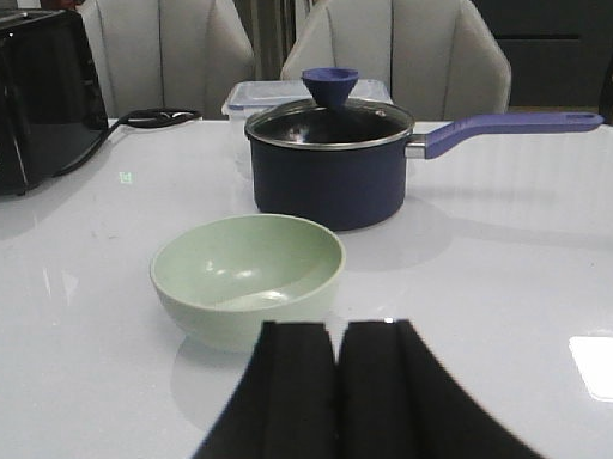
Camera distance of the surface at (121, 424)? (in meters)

0.376 meters

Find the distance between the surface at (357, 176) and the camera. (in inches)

21.8 inches

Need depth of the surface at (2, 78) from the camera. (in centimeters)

61.5 centimeters

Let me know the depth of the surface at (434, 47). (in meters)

1.237 meters

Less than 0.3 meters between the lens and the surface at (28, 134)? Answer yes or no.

no

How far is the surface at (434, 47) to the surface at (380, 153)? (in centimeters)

78.3 centimeters

